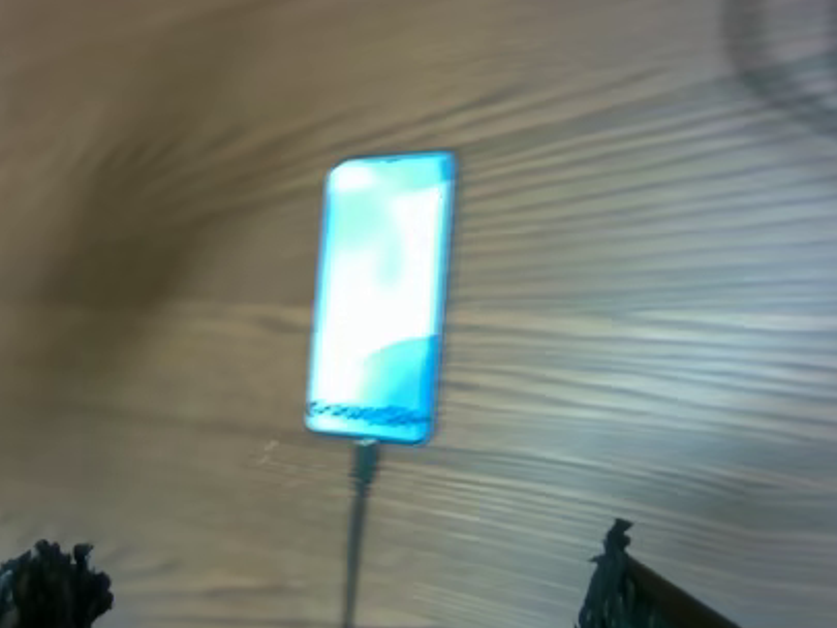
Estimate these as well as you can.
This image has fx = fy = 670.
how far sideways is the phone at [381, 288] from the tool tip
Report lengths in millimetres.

Right: 20 mm

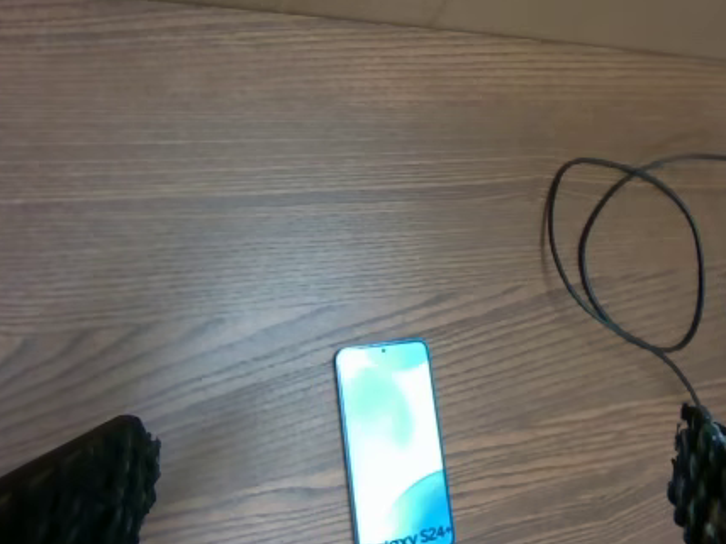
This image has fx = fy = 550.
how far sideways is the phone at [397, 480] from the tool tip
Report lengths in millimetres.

Left: 17 mm

